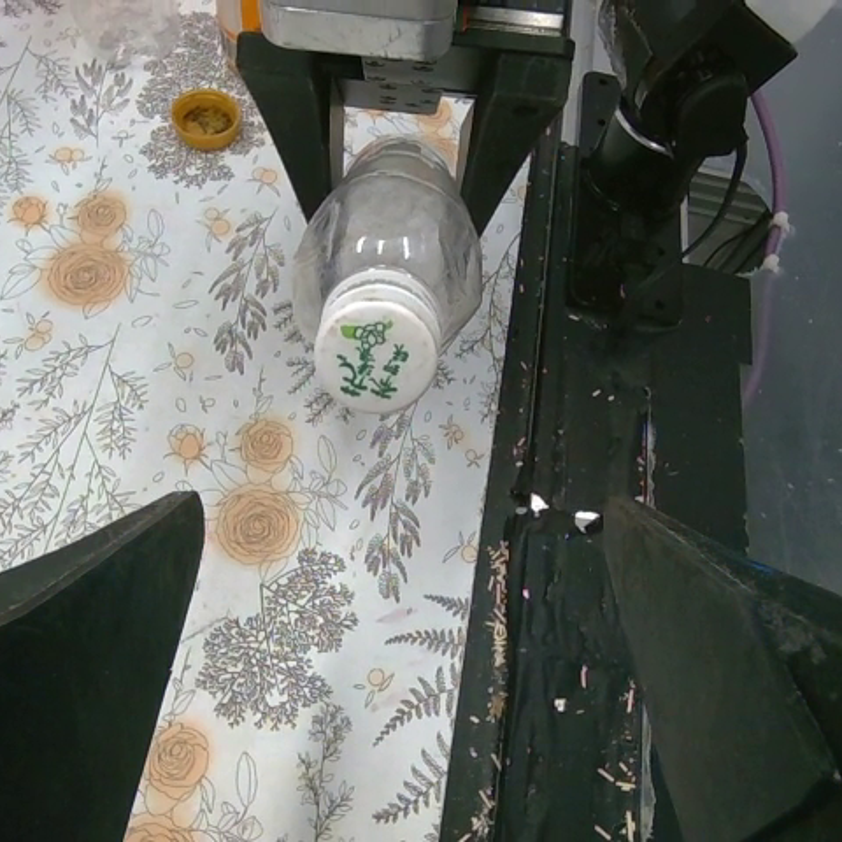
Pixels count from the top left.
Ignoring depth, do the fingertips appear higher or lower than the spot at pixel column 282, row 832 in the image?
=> higher
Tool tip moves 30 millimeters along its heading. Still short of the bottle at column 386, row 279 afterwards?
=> yes
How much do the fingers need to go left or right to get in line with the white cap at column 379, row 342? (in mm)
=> 6 millimeters to the left
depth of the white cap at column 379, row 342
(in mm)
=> roughly 159 millimeters
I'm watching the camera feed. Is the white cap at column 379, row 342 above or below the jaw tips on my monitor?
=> above
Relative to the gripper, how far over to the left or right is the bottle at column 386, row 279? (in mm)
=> 5 millimeters to the left
